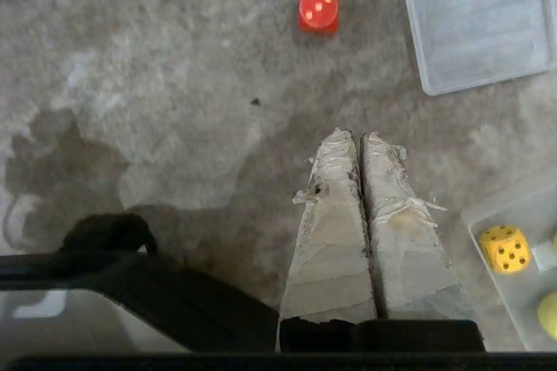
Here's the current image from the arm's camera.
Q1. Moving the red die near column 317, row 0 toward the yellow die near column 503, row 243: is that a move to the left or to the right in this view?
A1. right

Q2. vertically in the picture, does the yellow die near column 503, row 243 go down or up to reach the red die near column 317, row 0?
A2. up

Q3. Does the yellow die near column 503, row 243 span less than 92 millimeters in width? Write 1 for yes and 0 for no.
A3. 1

